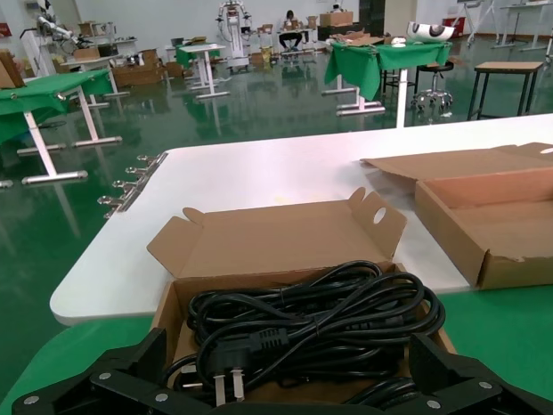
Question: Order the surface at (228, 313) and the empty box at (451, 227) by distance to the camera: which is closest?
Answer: The surface at (228, 313)

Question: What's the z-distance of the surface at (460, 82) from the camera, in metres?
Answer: 4.612 metres

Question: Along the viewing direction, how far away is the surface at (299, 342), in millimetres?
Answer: 285 millimetres

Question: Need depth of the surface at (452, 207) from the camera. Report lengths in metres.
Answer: 0.533 metres

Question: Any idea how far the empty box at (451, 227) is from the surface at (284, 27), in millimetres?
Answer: 6962 millimetres

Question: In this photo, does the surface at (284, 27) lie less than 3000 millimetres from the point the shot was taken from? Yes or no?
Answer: No

